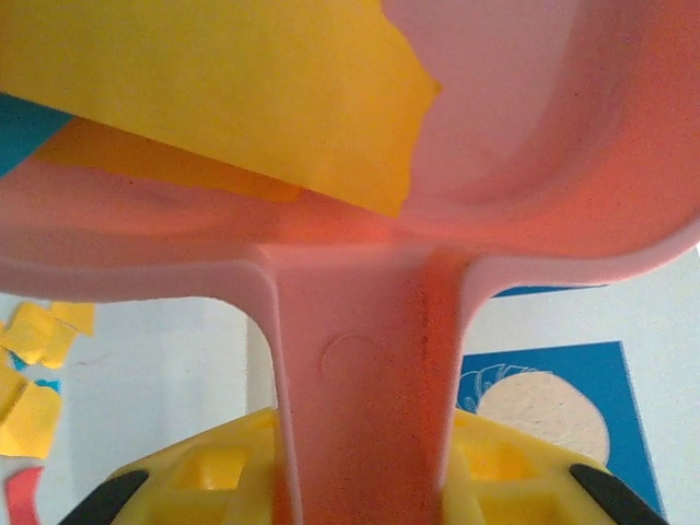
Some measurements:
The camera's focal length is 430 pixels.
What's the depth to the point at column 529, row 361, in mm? 836 mm
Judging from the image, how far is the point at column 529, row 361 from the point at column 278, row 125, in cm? 86.9 cm
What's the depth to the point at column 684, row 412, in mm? 751 mm
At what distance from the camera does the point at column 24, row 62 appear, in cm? 7.0 cm
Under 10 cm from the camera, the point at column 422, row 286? Yep
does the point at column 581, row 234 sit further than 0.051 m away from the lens Yep
